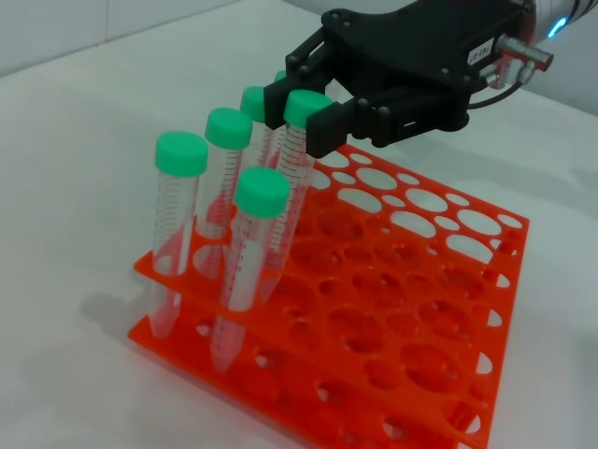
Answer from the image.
**Question:** how far is the point at (x=586, y=173) from the point at (x=520, y=369) in real life
In meters, please.
**Answer:** 0.35

**Question:** Identify the one closer to the camera: the point at (x=91, y=394) or the point at (x=520, y=369).
**Answer:** point at (x=91, y=394)

**Question:** the depth at the point at (x=192, y=198), in meters?
**Answer:** 0.24

**Question:** The point at (x=91, y=394) from the point at (x=421, y=370), distance, in meters?
**Answer:** 0.15

**Question:** If I'm looking through this camera, how far away is the point at (x=317, y=143), in meters?
**Answer:** 0.24

